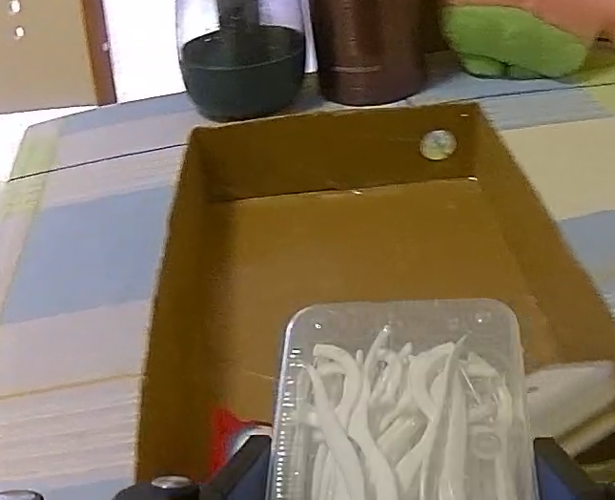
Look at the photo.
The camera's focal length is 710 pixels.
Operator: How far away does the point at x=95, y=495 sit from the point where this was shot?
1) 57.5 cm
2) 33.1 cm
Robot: 2
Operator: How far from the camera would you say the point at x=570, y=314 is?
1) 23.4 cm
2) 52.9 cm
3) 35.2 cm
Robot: 3
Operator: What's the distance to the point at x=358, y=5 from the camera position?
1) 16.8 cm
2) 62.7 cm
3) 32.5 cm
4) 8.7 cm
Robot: 2
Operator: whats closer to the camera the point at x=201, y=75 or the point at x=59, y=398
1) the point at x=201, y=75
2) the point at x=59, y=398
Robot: 2
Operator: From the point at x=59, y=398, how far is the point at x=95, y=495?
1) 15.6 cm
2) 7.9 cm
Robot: 2
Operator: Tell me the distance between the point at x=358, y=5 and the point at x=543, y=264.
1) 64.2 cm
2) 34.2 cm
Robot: 2
